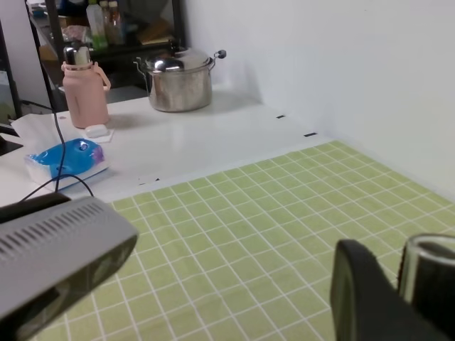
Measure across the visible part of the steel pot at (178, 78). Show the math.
True size ~ 17.5 cm
Edge pixels: (179, 51), (189, 110)
Size in pixels = sqrt((189 - 179)**2 + (110 - 51)**2) = 60 px
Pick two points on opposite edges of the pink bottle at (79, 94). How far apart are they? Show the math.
True size ~ 10.3 cm
Edge pixels: (65, 95), (104, 93)
Size in pixels = sqrt((104 - 65)**2 + (95 - 93)**2) = 39 px
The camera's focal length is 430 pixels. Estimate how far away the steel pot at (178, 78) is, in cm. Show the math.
Distance = focal length * true size / size in pixels = 430 * 17.5 / 60 = 125.4 cm
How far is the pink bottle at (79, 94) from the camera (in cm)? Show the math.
Distance = focal length * true size / size in pixels = 430 * 10.3 / 39 = 113.6 cm
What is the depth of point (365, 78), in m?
0.89
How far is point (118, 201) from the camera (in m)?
0.84
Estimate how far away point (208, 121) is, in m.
1.20
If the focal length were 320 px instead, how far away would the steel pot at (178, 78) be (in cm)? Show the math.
Distance = focal length * true size / size in pixels = 320 * 17.5 / 60 = 93.3 cm
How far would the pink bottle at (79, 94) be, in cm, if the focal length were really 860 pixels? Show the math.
Distance = focal length * true size / size in pixels = 860 * 10.3 / 39 = 227.1 cm
